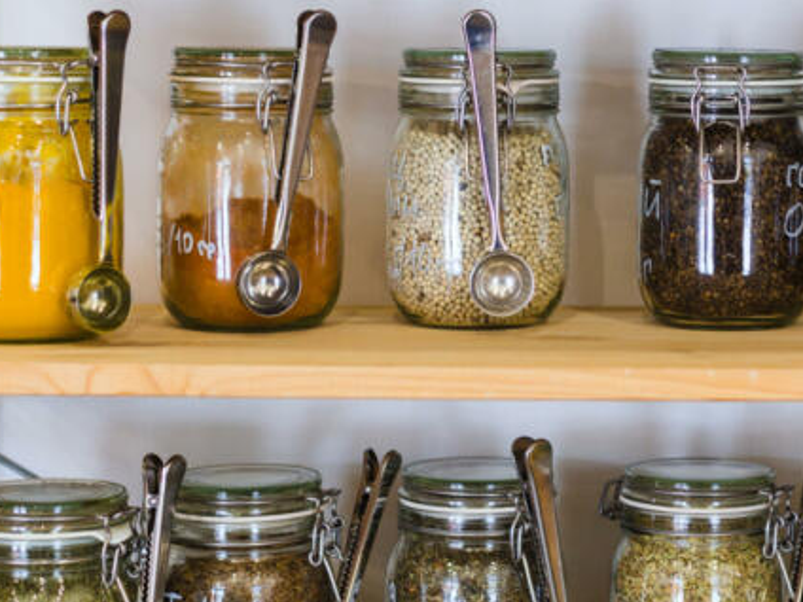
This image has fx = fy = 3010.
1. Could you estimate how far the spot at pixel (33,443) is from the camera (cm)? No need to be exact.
188 centimetres
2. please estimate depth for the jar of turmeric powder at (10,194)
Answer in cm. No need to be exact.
166 centimetres
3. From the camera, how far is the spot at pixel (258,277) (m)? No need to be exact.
1.68 metres
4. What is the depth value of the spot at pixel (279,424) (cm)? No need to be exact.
189 centimetres
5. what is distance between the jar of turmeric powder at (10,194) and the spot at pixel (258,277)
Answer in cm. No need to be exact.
14 centimetres
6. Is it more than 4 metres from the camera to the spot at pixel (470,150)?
no
